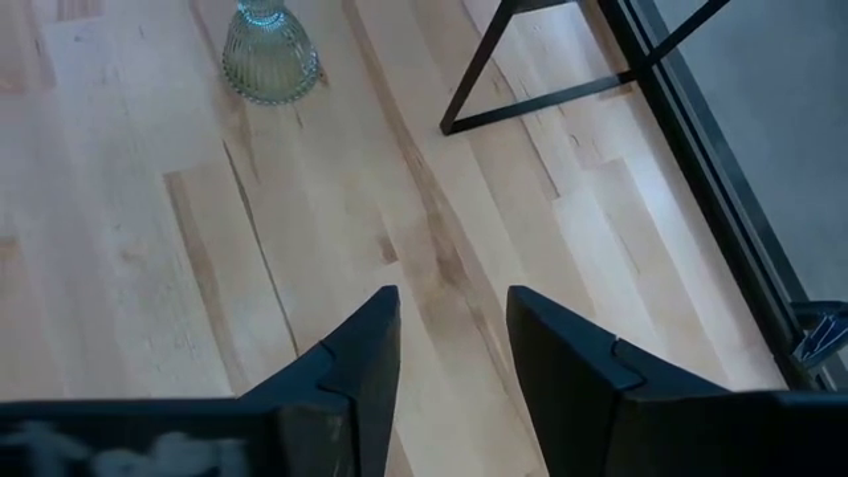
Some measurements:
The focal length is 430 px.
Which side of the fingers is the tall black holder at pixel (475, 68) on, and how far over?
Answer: Right: 2.1 centimetres.
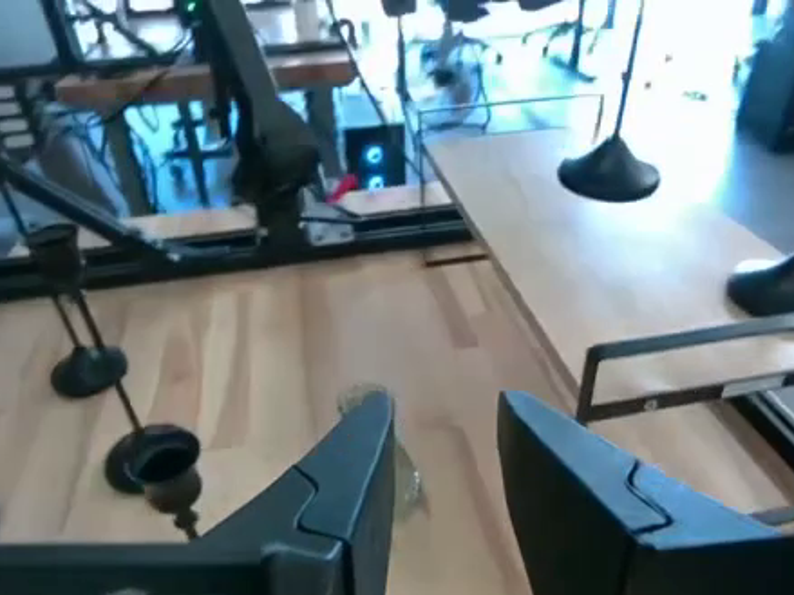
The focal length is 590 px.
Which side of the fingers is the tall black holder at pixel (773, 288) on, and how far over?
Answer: Right: 20.9 centimetres.
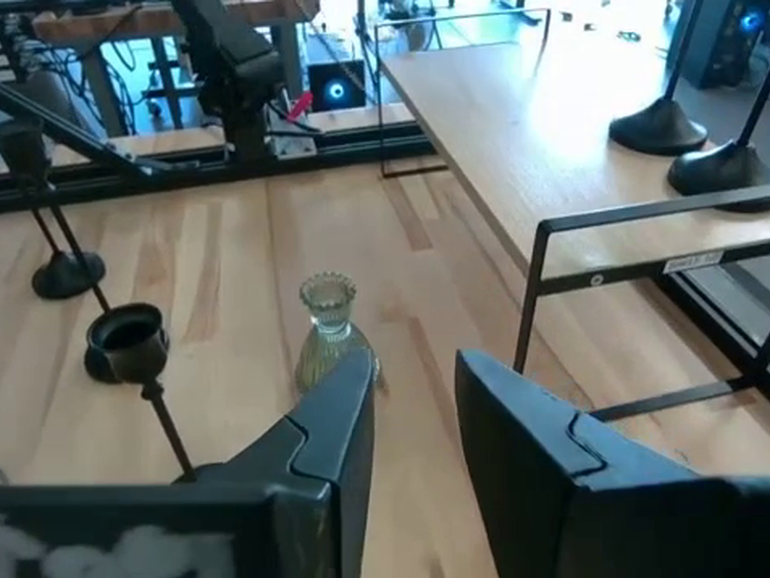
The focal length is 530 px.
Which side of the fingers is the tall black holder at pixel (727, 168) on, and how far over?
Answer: Right: 20.7 centimetres.
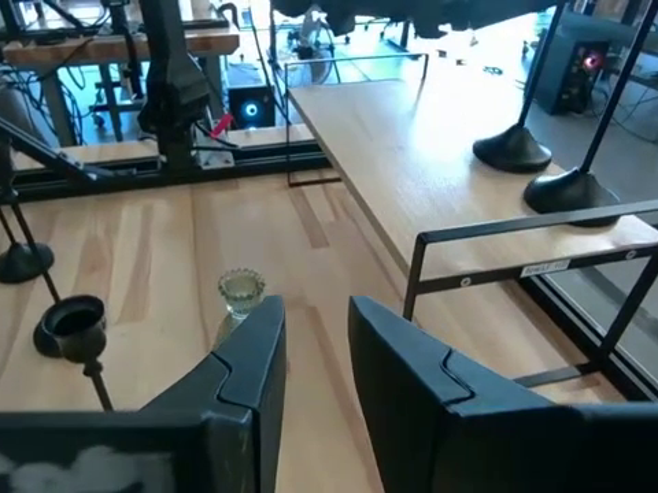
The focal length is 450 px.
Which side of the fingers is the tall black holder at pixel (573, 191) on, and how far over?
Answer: Right: 20.9 centimetres.
